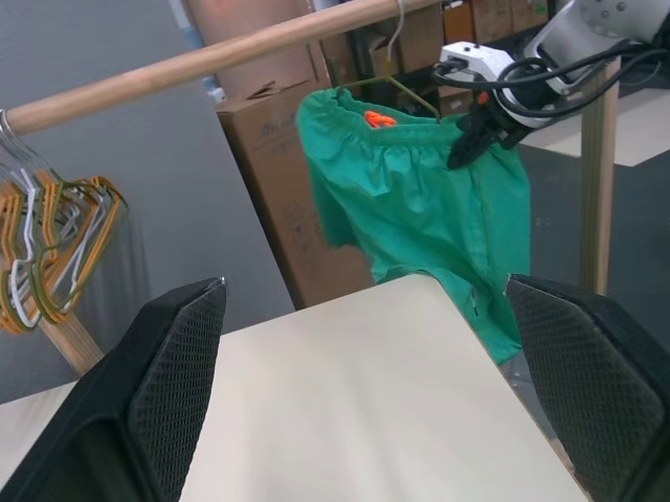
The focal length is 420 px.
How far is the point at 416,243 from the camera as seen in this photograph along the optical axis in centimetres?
56.8

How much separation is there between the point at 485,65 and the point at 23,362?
71.1 cm

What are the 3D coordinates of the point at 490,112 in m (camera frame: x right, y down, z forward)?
(0.156, -0.142, 0.412)

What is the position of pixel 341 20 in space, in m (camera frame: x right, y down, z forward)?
(0.007, -0.220, 0.386)

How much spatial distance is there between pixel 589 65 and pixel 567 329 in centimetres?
37.3

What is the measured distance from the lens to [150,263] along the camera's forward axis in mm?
782

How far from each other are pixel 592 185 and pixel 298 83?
73.6 cm

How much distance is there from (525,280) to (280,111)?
967 mm

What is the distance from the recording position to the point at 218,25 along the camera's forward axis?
0.930 metres

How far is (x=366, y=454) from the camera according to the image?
0.335m

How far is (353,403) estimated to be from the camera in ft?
1.258

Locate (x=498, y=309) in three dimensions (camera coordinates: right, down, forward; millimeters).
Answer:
(220, 76, 553)

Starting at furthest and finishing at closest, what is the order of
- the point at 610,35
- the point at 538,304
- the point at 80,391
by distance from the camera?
1. the point at 610,35
2. the point at 538,304
3. the point at 80,391

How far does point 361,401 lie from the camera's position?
38.3 cm

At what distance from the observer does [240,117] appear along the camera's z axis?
37.08 inches

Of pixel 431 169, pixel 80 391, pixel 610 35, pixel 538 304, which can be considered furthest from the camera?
pixel 431 169

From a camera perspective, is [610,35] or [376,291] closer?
[610,35]

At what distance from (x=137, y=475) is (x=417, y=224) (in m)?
0.504

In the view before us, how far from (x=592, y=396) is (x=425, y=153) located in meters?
0.465

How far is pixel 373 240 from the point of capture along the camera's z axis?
1.901 ft

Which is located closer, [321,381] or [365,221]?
[321,381]

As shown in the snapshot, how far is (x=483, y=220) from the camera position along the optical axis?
0.511 m

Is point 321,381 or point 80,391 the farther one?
point 321,381
